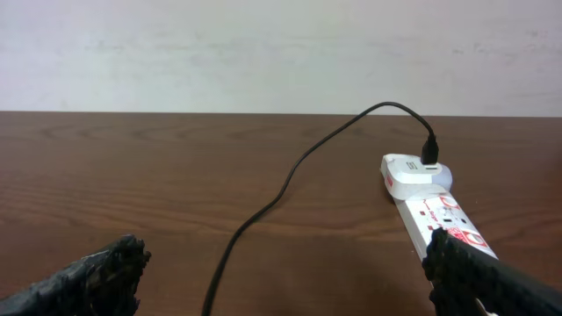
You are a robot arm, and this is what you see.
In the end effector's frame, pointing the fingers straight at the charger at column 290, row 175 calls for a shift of 15 millimeters right and 128 millimeters down.
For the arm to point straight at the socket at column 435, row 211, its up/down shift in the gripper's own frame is 115 millimeters down.
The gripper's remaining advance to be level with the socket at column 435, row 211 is 191 millimeters.
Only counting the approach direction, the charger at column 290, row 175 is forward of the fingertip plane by 297 millimeters.
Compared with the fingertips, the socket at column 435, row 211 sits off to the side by 174 millimeters right.
